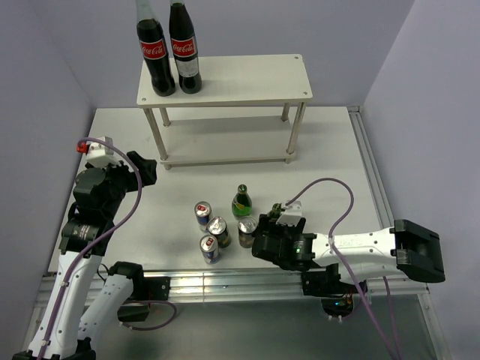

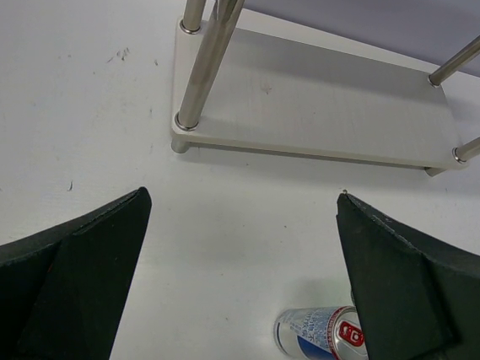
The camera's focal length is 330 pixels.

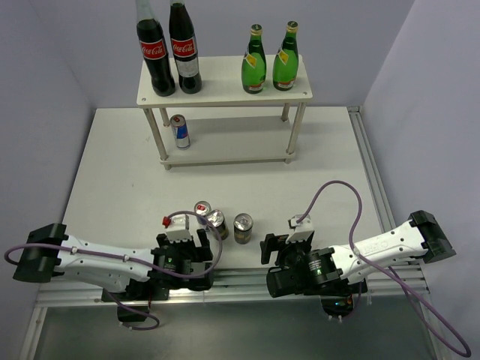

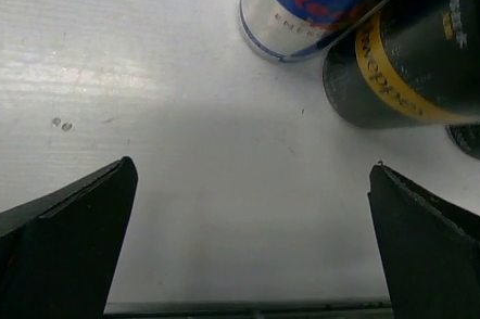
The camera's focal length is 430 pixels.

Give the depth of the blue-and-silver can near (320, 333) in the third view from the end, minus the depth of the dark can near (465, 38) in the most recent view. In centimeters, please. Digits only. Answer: 20.4
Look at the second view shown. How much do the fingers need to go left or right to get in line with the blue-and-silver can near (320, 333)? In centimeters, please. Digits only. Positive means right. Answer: 6.7
